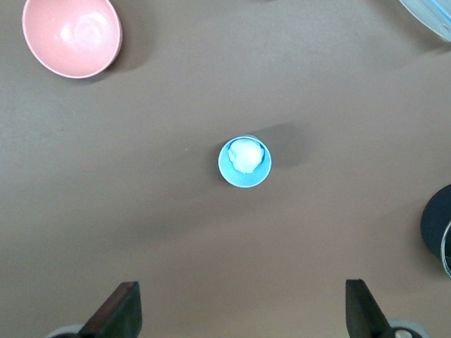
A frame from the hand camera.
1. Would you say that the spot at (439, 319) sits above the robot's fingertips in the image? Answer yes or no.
no
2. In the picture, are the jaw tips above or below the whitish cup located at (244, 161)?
below
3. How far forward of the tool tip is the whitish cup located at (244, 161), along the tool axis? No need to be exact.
43cm
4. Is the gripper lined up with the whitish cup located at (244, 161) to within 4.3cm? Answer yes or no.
yes
